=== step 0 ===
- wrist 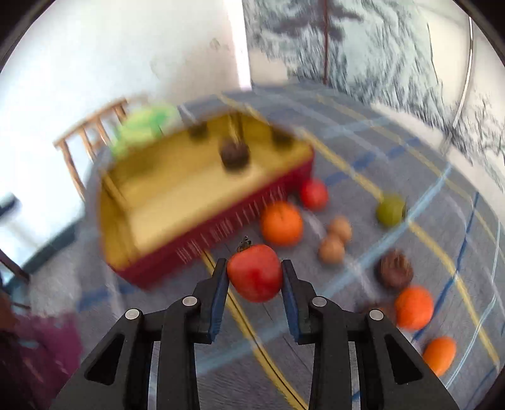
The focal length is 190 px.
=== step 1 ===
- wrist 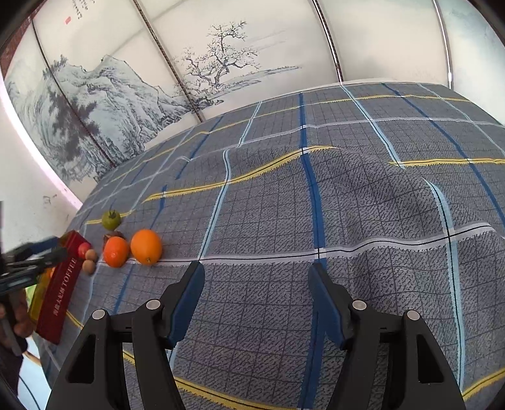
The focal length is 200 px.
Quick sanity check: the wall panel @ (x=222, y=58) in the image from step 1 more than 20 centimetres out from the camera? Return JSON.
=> {"result": true}
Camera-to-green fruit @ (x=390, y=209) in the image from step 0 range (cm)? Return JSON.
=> {"result_cm": 16.4}
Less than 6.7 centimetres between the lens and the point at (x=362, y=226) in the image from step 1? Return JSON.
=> {"result": false}
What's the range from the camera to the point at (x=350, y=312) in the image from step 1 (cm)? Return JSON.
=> {"result_cm": 6.6}
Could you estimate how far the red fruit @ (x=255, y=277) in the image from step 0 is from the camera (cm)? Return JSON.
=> {"result_cm": 9.6}
